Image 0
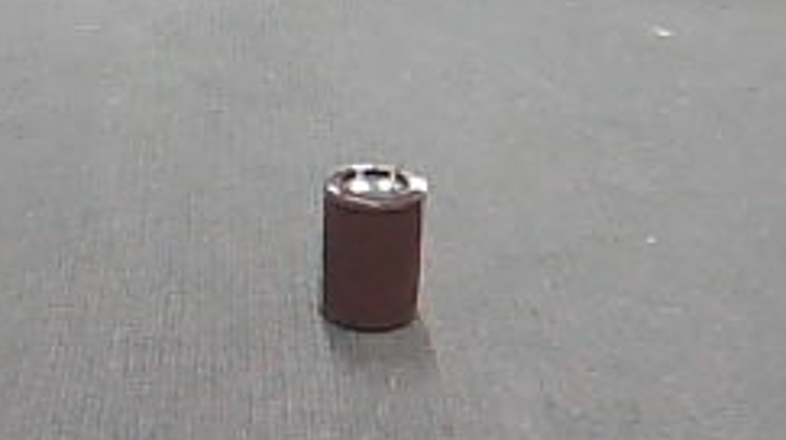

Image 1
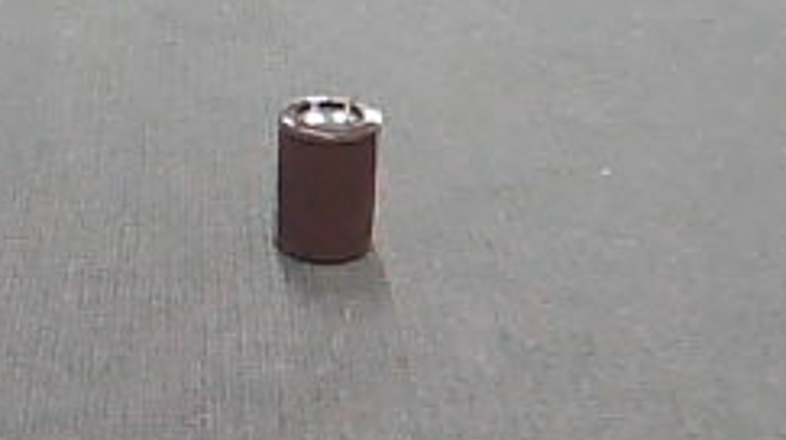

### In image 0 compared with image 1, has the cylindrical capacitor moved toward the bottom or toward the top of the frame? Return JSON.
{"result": "toward the bottom"}

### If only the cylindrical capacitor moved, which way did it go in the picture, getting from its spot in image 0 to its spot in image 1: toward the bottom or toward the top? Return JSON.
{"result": "toward the top"}

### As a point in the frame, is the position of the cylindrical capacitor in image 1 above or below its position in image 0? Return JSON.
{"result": "above"}

